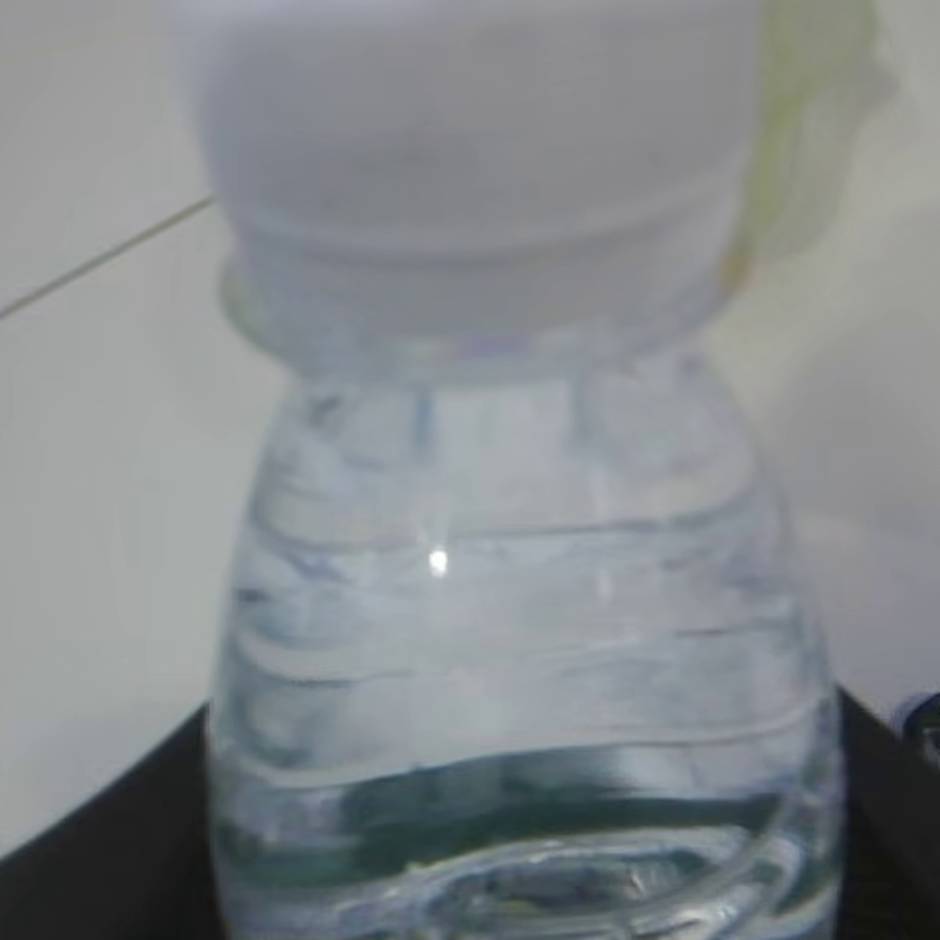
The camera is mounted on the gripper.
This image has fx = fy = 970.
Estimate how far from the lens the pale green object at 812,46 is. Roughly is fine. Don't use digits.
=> Thirty-five centimetres
